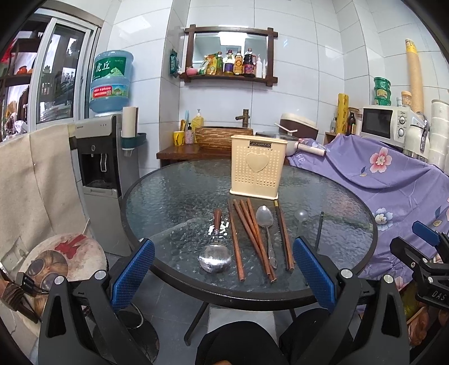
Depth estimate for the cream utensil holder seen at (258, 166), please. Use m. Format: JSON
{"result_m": 0.43}

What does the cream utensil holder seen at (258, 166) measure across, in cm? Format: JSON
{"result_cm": 13}

